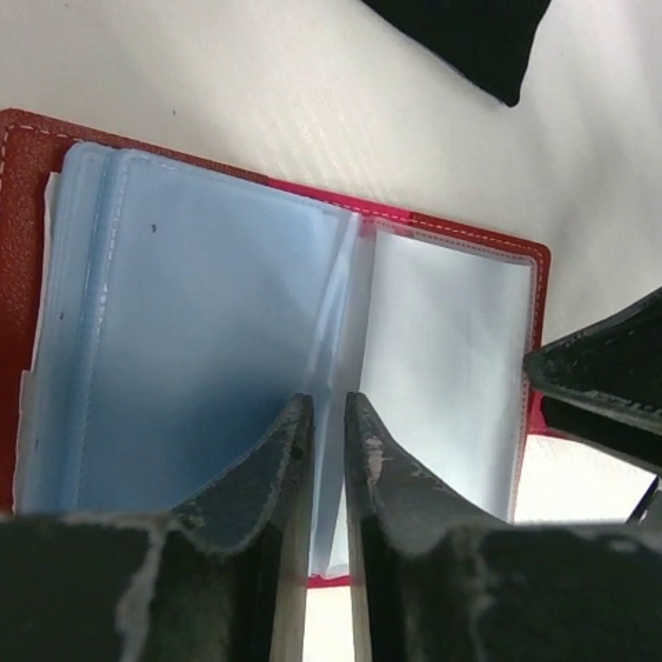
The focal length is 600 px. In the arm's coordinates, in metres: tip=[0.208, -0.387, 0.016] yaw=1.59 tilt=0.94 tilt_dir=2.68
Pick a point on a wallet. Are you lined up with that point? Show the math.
Wallet: at (193, 288)
Where the gripper would land, going straight down: (308, 401)
Offset right in the image ≈ -0.034 m
Offset up in the image ≈ 0.030 m
Image right, in the arm's axes = (cos(yaw), sin(yaw)) = (cos(1.59), sin(1.59)) = (-0.019, 1.000)
Image up, in the arm's axes = (-sin(yaw), cos(yaw)) = (-1.000, -0.019)
Move = offset right * image right + offset up * image up = -0.034 * (-0.019, 1.000) + 0.030 * (-1.000, -0.019) = (-0.029, -0.035) m
New position = tip + move = (0.208, -0.387) + (-0.029, -0.035) = (0.179, -0.422) m
Length of the move = sqrt((-0.029)^2 + (-0.035)^2) = 0.045 m
Lined up (within 0.02 m)? 0.045 >= 0.02, so no
